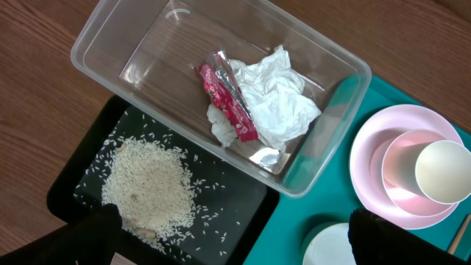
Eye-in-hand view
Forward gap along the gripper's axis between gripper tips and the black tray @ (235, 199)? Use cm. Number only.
21.1
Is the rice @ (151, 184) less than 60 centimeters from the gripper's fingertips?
Yes
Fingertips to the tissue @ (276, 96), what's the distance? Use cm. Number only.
26.3
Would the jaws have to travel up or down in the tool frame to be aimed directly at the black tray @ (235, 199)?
down
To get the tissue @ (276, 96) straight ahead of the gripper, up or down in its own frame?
down
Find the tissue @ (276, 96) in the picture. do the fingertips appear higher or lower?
Lower
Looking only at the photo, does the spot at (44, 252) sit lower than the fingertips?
Yes
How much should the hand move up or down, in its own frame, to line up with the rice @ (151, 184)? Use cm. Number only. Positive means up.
-15.1
